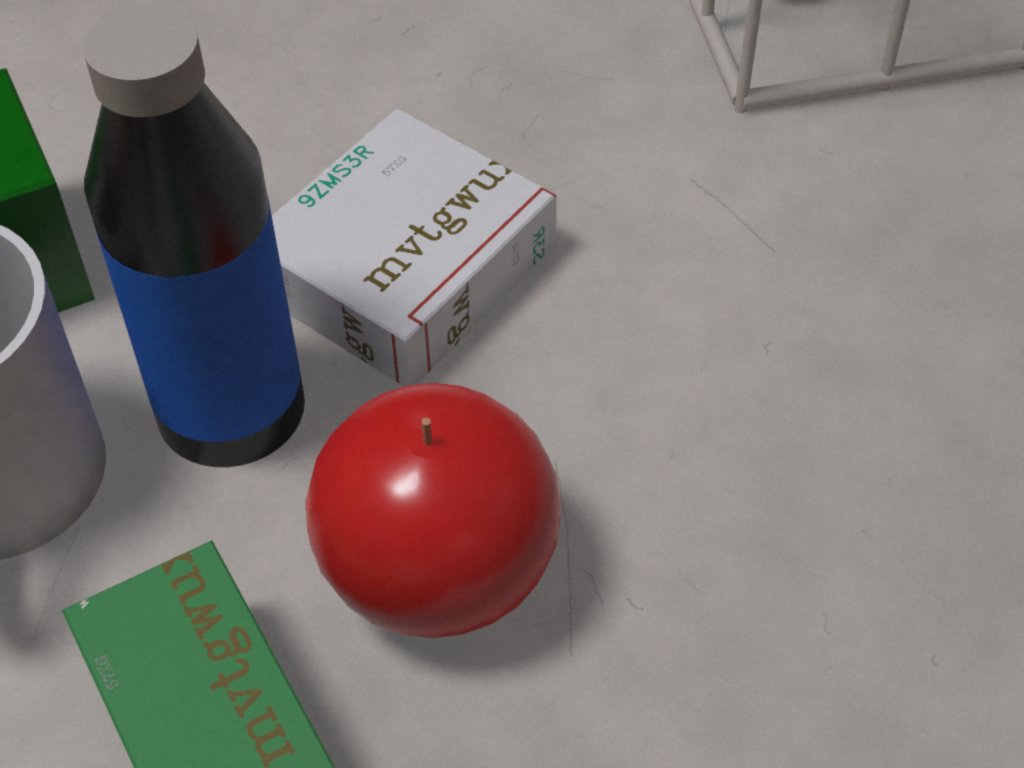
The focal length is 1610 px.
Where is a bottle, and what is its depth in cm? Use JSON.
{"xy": [189, 243], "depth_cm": 45.1}
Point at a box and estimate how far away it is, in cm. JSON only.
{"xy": [409, 245], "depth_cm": 55.9}
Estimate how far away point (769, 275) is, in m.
0.587
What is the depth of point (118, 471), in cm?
53.7
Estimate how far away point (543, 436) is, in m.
0.544
